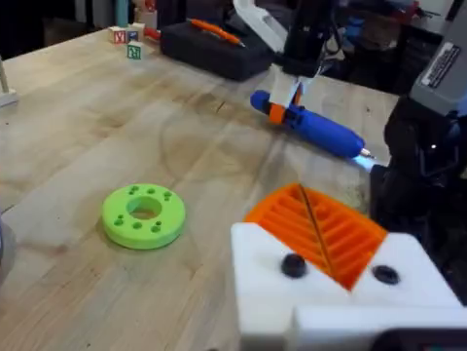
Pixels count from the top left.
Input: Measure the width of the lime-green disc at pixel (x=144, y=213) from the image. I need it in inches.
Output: It's about 3.4 in across.
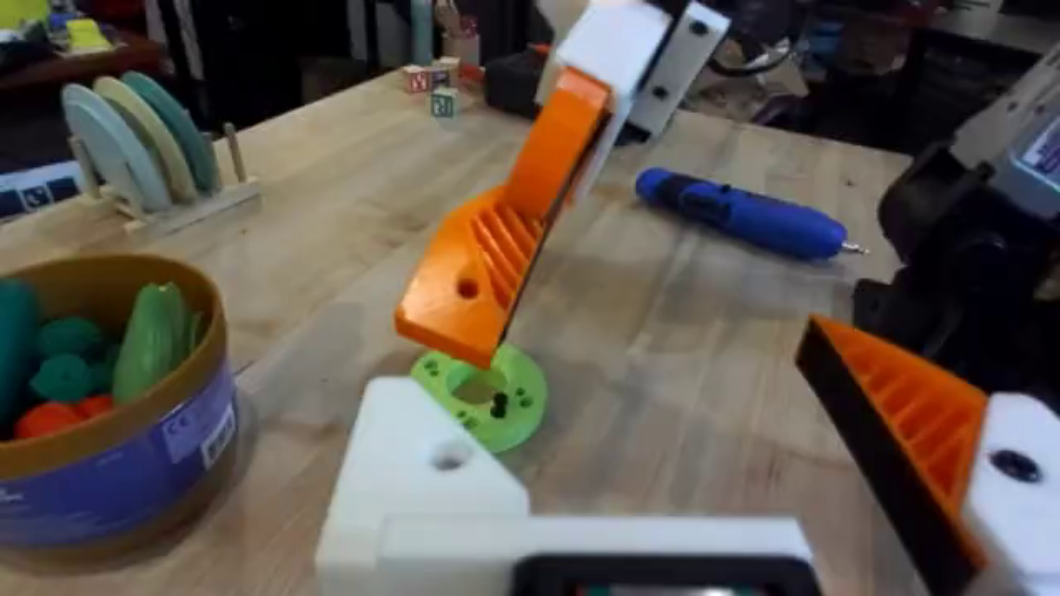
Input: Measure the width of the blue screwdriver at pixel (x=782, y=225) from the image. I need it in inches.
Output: It's about 1.7 in across.
